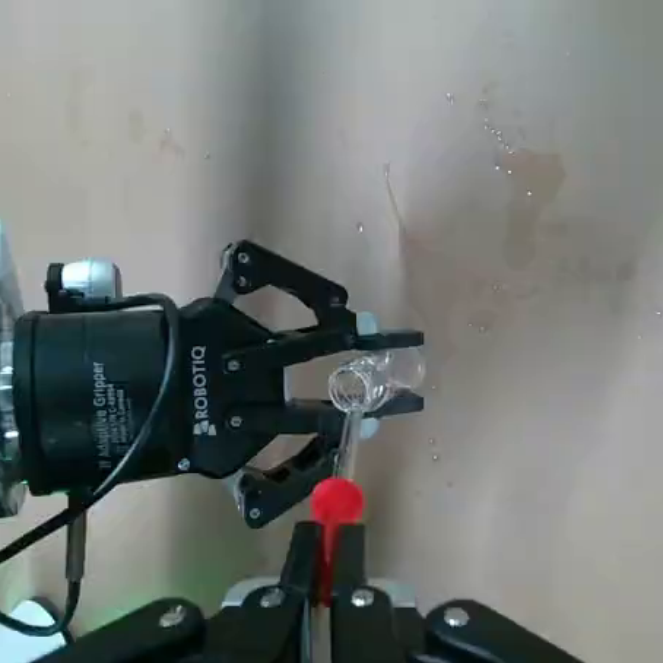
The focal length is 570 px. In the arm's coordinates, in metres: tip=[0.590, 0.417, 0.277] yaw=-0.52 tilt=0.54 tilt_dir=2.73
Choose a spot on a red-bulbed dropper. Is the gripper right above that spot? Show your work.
Red-bulbed dropper: pixel (338, 498)
Spot straight below the gripper: (558, 372)
Gap right in the image ≈ -0.006 m
Gap up in the image ≈ 0.009 m (measured parallel to the ground, though from here the point appears below the landing spot)
Image right, in the arm's axes = (cos(yaw), sin(yaw)) = (cos(-0.52), sin(-0.52)) = (0.868, -0.497)
Image up, in the arm's axes = (-sin(yaw), cos(yaw)) = (0.497, 0.868)
Move = gap right × image right + gap up × image up = -0.006 × (0.868, -0.497) + 0.009 × (0.497, 0.868) = (-0.001, 0.011) m
Goal = tip + move = (0.590, 0.417) + (-0.001, 0.011) = (0.589, 0.428) m
Distance to move = √((-0.001)² + 0.011²) = 0.011 m
Lined up (within 0.02 m)? 0.011 < 0.02, so yes
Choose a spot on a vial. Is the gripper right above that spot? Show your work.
Vial: pixel (355, 387)
Spot straight below the gripper: (558, 372)
Gap right in the image ≈ -0.054 m
Gap up in the image ≈ 0.020 m (measured parallel to the ground, though from here the point appears below the landing spot)
Image right, in the arm's axes = (cos(yaw), sin(yaw)) = (cos(-0.52), sin(-0.52)) = (0.868, -0.497)
Image up, in the arm's axes = (-sin(yaw), cos(yaw)) = (0.497, 0.868)
Move = gap right × image right + gap up × image up = -0.054 × (0.868, -0.497) + 0.020 × (0.497, 0.868) = (-0.037, 0.044) m
Goal = tip + move = (0.590, 0.417) + (-0.037, 0.044) = (0.553, 0.461) m
Distance to move = √((-0.037)² + 0.044²) = 0.057 m
Lined up (within 0.02 m)? 0.057 ≥ 0.02, so no
